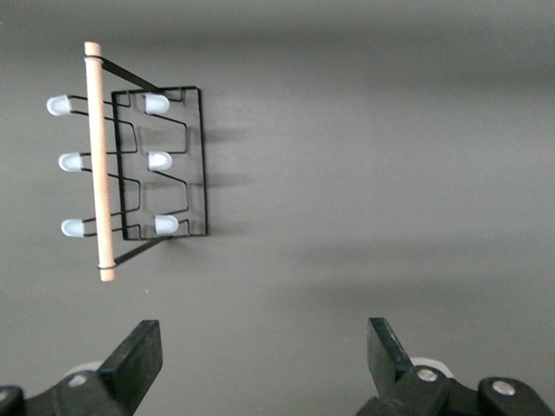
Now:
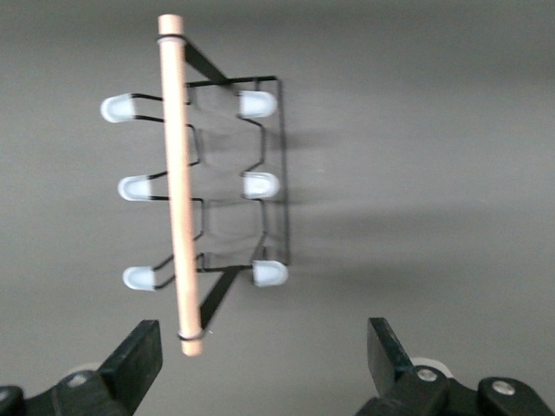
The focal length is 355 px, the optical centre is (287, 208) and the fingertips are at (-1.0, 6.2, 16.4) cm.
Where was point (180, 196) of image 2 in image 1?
[99, 165]
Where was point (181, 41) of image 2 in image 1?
[99, 60]
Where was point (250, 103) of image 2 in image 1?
[153, 103]
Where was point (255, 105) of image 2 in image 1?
[157, 105]
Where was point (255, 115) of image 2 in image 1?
[156, 112]
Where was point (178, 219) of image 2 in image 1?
[97, 181]
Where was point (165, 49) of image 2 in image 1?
[88, 65]
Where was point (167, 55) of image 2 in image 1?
[89, 69]
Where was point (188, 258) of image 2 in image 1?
[104, 210]
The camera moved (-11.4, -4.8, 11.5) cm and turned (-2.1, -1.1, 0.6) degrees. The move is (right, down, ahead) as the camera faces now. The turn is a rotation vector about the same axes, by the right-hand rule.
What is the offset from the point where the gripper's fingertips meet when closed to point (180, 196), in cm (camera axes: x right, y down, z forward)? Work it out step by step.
Same point in image 1: (99, 165)
Lens distortion: small
Without the rotation = (99, 165) rotated by (2.1, 1.1, -0.6) degrees = (106, 154)
Disparity in x = 106 - 180 = -74 px
Pixels from centre = 106 - 287 = -181 px
Depth = (focal length × move right - pixels from centre × move ahead) / disparity = (355 × (-11.4) - (-181) × 11.5) / (-74) = (-4047 - (-2081.5)) / (-74) = -1965.5 / (-74) = 26.6 cm
Right of the camera = (x - centre x) × depth / focal length = (180 - 287) × 26.6 / 355 = -8.0 cm
Down from the camera = (y - centre y) × depth / focal length = (196 - 208) × 26.6 / 355 = -0.9 cm
From the fingertips = (right, down, depth) - fingertips = (-8.0, -0.9, 26.6) - (-1.0, 6.2, 16.4) = (-7.0, -7.1, 10.2) cm
Between the fingers? no
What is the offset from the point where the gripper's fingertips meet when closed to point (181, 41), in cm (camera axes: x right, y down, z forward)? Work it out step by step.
Same point in image 1: (99, 60)
Lens distortion: small
Without the rotation = (99, 60) rotated by (2.1, 1.1, -0.6) degrees = (103, 48)
Disparity in x = 103 - 181 = -78 px
Pixels from centre = 103 - 287 = -184 px
Depth = (focal length × move right - pixels from centre × move ahead) / disparity = (355 × (-11.4) - (-184) × 11.5) / (-78) = (-4047 - (-2116)) / (-78) = -1931 / (-78) = 24.8 cm
Right of the camera = (x - centre x) × depth / focal length = (181 - 287) × 24.8 / 355 = -7.4 cm
Down from the camera = (y - centre y) × depth / focal length = (41 - 208) × 24.8 / 355 = -11.7 cm
From the fingertips = (right, down, depth) - fingertips = (-7.4, -11.7, 24.8) - (-1.0, 6.2, 16.4) = (-6.4, -17.9, 8.4) cm
Between the fingers? no
